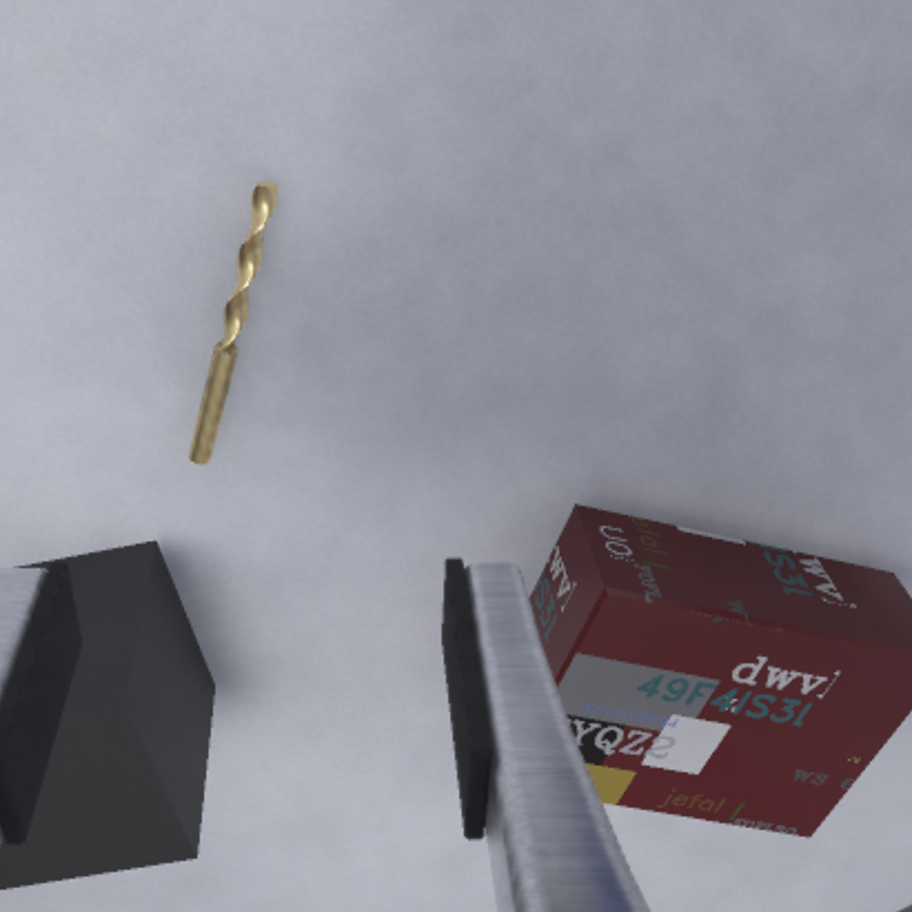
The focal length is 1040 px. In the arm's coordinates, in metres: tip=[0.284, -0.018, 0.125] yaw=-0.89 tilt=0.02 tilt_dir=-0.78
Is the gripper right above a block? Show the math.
Block: at (109, 724)
Spot straight below the gripper: (276, 325)
Error right in the image ≈ -0.027 m
Error up in the image ≈ -0.049 m
Image right, in the arm's axes = (cos(yaw), sin(yaw)) = (cos(-0.89), sin(-0.89)) = (0.629, -0.777)
Image up, in the arm's axes = (-sin(yaw), cos(yaw)) = (0.777, 0.629)
Move = error right · image right + error up · image up = -0.027 · (0.629, -0.777) + (-0.049) · (0.777, 0.629) = (-0.055, -0.010) m
Goal = tip + move = (0.284, -0.018) + (-0.055, -0.010) = (0.229, -0.028) m
Length of the move = √((-0.055)² + (-0.010)²) = 0.056 m
Lined up (within 0.02 m)? 0.056 ≥ 0.02, so no
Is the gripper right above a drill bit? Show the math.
Drill bit: at (231, 327)
Spot straight below the gripper: (276, 325)
Error right in the image ≈ -0.007 m
Error up in the image ≈ 0.002 m
Image right, in the arm's axes = (cos(yaw), sin(yaw)) = (cos(-0.89), sin(-0.89)) = (0.629, -0.777)
Image up, in the arm's axes = (-sin(yaw), cos(yaw)) = (0.777, 0.629)
Move = error right · image right + error up · image up = -0.007 · (0.629, -0.777) + 0.002 · (0.777, 0.629) = (-0.003, 0.007) m
Goal = tip + move = (0.284, -0.018) + (-0.003, 0.007) = (0.281, -0.011) m
Length of the move = √((-0.003)² + 0.007²) = 0.008 m
Lined up (within 0.02 m)? 0.008 < 0.02, so yes
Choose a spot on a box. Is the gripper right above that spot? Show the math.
Box: at (726, 669)
Spot straight below the gripper: (276, 325)
Error right in the image ≈ 0.076 m
Error up in the image ≈ -0.057 m
Image right, in the arm's axes = (cos(yaw), sin(yaw)) = (cos(-0.89), sin(-0.89)) = (0.629, -0.777)
Image up, in the arm's axes = (-sin(yaw), cos(yaw)) = (0.777, 0.629)
Move = error right · image right + error up · image up = 0.076 · (0.629, -0.777) + (-0.057) · (0.777, 0.629) = (0.004, -0.095) m
Goal = tip + move = (0.284, -0.018) + (0.004, -0.095) = (0.288, -0.113) m
Length of the move = √(0.004² + (-0.095)²) = 0.095 m
Lined up (within 0.02 m)? 0.095 ≥ 0.02, so no
